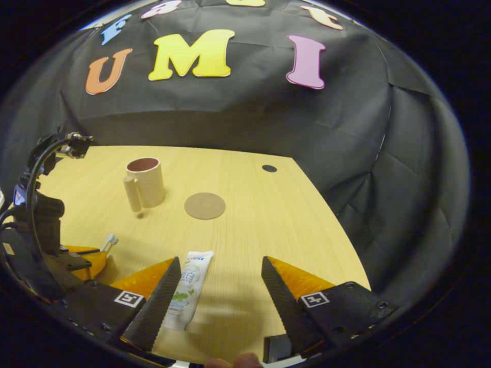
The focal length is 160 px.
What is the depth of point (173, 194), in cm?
39.0
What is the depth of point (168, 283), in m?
0.102
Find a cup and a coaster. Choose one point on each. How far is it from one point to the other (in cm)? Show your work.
Cup: at (142, 182), depth ≈ 29.9 cm
Coaster: at (204, 205), depth ≈ 36.6 cm
Offset in the image plane ≈ 12.9 cm
Depth offset = 36.6 - 29.9 = 6.7 cm
Total distance = √(offset in the image plane² + depth offset²) = √(12.9² + 6.7²) = 14.5 cm
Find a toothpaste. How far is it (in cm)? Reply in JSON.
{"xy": [181, 309], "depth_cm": 15.5}
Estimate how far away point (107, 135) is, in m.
0.610
